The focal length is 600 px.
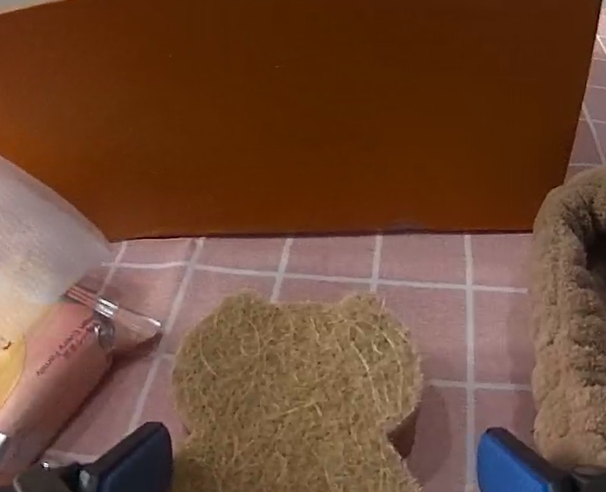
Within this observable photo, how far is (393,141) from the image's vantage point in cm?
23.0

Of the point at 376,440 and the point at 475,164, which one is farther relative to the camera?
the point at 475,164

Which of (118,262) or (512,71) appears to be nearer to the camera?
(512,71)

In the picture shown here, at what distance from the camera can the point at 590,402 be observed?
0.496ft

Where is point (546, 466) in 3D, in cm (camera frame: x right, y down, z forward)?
(4.7, 4.2, 10.4)

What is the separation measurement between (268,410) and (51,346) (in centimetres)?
8.5

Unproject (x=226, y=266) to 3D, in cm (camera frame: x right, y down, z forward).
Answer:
(-3.3, 0.9, 25.7)

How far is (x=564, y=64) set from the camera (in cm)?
20.1

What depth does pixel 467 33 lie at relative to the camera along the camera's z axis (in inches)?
7.71

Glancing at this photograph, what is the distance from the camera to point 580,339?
0.554 feet

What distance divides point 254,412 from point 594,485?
0.104 metres

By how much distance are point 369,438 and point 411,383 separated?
0.073 feet

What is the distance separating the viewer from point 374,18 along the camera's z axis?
19.5cm

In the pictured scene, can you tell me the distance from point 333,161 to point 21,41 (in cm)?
13.2

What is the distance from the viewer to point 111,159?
24.2 cm

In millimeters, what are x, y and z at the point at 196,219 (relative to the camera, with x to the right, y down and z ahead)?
(-47, -12, 263)

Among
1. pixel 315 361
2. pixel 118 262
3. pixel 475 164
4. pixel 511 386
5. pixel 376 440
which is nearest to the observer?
pixel 376 440

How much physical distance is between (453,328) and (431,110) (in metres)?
0.083

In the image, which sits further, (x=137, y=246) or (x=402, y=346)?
(x=137, y=246)

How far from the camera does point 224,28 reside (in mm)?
200

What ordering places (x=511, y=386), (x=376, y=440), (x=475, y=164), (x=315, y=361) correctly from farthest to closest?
(x=475, y=164), (x=511, y=386), (x=315, y=361), (x=376, y=440)

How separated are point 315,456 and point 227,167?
5.08 inches

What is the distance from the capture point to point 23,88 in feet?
0.712
